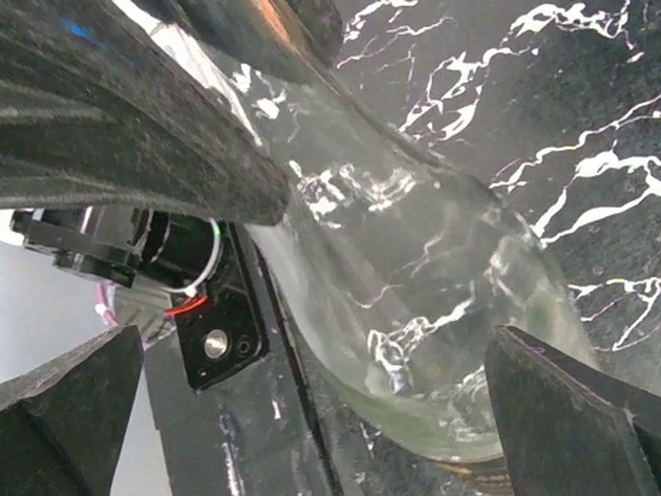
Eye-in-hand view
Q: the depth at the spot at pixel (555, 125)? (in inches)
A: It's about 13.8 inches away.
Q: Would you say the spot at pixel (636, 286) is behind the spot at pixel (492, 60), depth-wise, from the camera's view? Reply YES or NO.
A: NO
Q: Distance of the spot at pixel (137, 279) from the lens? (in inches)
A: About 17.1 inches from the camera.
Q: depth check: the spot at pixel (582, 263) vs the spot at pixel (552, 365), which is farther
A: That's the spot at pixel (582, 263).
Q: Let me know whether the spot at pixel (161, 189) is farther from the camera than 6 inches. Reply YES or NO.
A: NO
